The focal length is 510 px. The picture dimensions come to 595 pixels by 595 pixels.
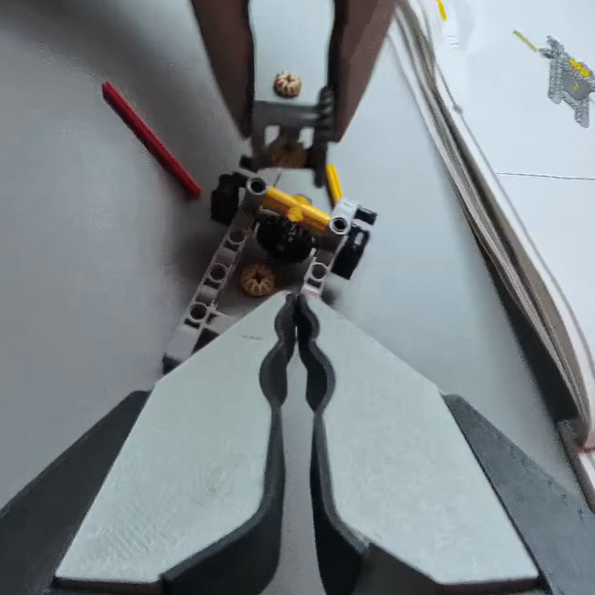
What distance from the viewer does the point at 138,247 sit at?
7.49 inches

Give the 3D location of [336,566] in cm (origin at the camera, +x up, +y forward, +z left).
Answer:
(-4.0, 7.2, -0.6)

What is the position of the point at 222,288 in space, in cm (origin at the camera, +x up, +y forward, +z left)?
(0.2, 18.0, 2.7)

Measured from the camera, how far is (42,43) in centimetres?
22.8

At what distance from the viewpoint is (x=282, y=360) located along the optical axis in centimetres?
10.8

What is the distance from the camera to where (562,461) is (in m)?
0.184

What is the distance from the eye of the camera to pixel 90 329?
0.565 feet

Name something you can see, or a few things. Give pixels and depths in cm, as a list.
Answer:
- red axle [151,141]: 20.9 cm
- tan gear [258,278]: 19.4 cm
- housing [285,114]: 15.2 cm

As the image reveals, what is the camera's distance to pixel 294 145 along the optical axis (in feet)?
0.534

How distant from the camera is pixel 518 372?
197 millimetres

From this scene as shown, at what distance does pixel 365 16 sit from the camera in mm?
149
